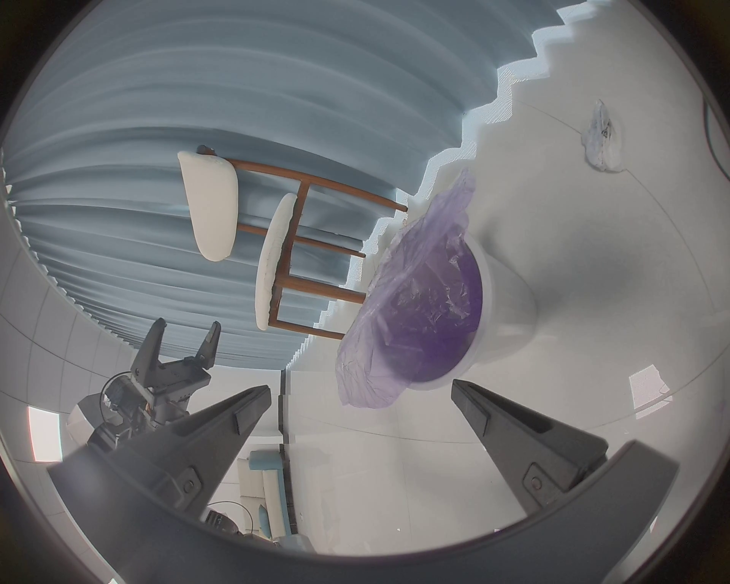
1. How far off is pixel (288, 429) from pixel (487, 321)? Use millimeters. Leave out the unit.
3651
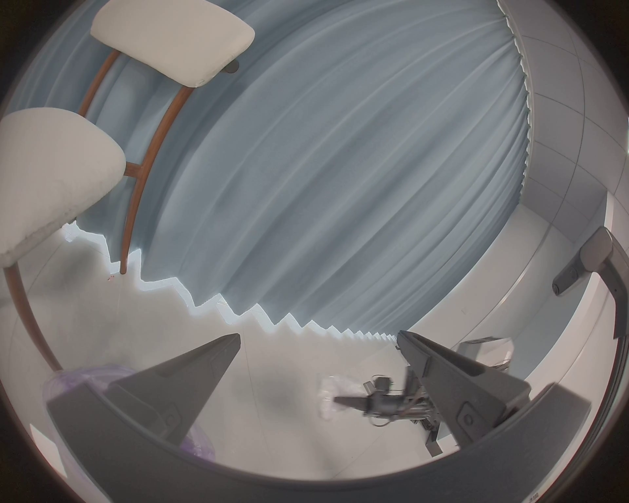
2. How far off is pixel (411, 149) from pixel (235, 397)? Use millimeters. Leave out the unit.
1092
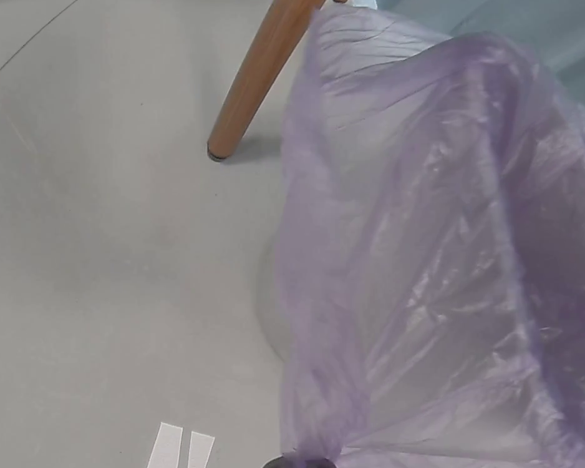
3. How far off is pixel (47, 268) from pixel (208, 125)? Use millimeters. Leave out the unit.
203
